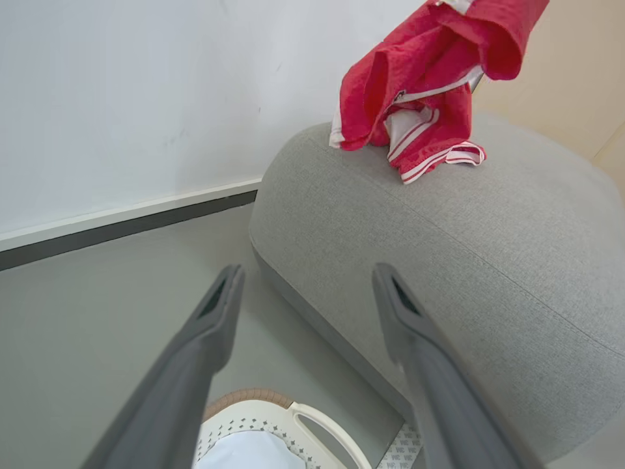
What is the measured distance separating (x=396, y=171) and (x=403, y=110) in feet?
0.277

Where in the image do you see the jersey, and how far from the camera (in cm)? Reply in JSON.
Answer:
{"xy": [417, 84], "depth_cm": 40.4}

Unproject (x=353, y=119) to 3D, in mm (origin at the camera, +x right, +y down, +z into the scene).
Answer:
(52, -148, 417)

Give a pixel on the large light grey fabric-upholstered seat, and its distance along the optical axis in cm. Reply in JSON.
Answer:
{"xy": [469, 260], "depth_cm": 36.8}

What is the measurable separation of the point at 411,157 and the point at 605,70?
1348 mm

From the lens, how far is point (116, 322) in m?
0.485

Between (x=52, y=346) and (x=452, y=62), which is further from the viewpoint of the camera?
(x=52, y=346)

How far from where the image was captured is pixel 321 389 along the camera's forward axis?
51.7 cm

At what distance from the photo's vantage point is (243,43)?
58.0 centimetres

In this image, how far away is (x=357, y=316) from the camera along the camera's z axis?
45.3 cm

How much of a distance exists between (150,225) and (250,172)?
0.274 m

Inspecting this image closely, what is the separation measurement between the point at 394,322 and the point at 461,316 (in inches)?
12.83

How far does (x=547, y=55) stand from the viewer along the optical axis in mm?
1266

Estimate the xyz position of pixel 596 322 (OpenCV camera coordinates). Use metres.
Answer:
(0.301, 0.093, 0.332)

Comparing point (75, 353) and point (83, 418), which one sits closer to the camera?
point (83, 418)

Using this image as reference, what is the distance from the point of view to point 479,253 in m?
0.369

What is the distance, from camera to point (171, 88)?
0.533 metres

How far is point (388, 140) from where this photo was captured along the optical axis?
17.90 inches

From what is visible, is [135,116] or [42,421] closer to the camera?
[42,421]
